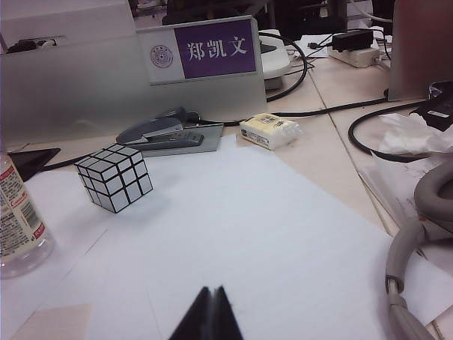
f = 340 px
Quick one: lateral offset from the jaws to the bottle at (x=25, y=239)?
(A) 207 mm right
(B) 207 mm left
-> (B)
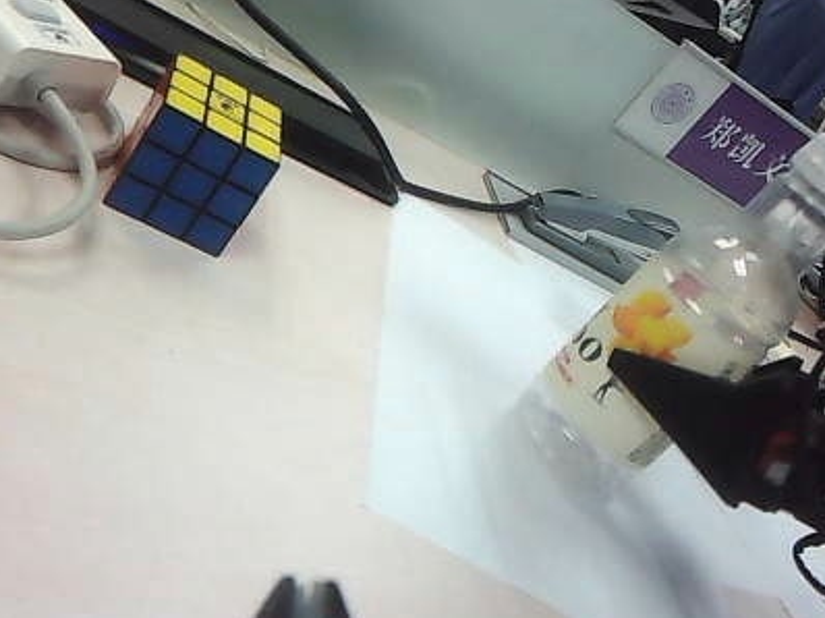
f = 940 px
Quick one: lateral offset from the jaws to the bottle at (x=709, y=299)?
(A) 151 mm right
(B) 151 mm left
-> (A)
